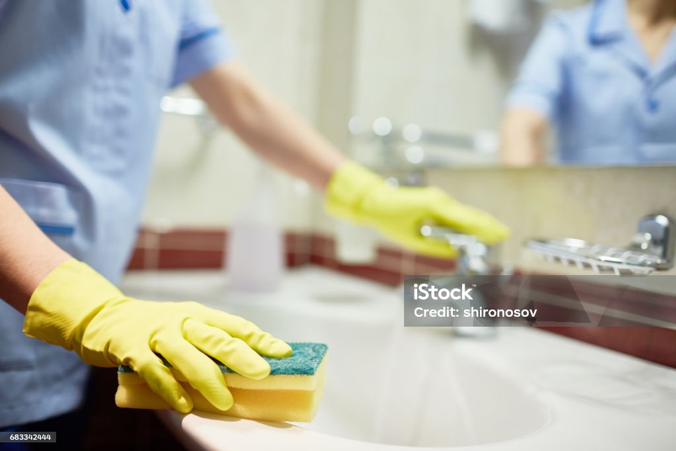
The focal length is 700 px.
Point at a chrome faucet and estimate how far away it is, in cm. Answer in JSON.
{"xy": [467, 268], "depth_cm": 85.2}
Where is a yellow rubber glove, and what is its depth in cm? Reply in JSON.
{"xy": [147, 332], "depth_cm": 55.8}
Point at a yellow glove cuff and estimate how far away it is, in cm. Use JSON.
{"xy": [67, 304], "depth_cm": 58.5}
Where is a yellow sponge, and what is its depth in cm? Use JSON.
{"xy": [249, 395], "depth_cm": 54.4}
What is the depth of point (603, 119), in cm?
81.9
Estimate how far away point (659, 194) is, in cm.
75.0
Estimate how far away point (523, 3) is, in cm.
96.6
